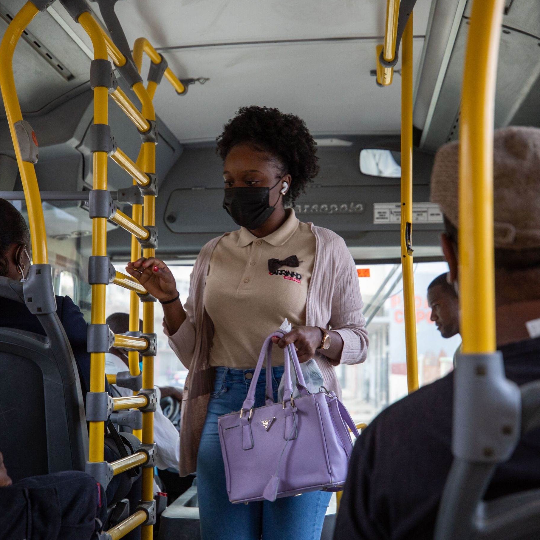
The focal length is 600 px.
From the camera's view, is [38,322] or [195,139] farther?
[195,139]

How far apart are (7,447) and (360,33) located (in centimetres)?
238

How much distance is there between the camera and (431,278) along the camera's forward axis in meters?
4.55

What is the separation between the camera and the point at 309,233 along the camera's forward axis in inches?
80.7

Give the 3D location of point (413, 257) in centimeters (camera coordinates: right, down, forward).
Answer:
(105, -9, 435)

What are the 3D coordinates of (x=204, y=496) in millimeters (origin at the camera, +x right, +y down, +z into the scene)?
(-198, 680, 1789)

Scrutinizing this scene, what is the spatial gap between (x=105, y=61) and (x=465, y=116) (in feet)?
5.43

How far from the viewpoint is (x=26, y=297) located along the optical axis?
1711mm

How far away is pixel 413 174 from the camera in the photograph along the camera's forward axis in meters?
4.19

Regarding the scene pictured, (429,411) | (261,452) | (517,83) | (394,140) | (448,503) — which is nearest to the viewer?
(448,503)

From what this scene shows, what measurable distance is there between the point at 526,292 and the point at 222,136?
1614 millimetres

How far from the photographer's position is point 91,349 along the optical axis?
194 centimetres

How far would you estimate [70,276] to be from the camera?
3.97 metres

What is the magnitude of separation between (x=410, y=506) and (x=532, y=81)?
274 centimetres

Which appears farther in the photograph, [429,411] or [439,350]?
[439,350]

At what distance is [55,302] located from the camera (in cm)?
173

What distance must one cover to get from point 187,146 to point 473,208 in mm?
3700

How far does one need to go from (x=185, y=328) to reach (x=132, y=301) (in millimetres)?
982

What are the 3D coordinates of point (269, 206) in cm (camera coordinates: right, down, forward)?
(0, -22, 205)

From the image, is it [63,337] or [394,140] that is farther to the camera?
[394,140]

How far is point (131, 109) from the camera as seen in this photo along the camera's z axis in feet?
7.88

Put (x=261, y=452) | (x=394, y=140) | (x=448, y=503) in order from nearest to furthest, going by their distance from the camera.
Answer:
(x=448, y=503)
(x=261, y=452)
(x=394, y=140)

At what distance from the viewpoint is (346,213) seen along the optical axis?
13.4 ft
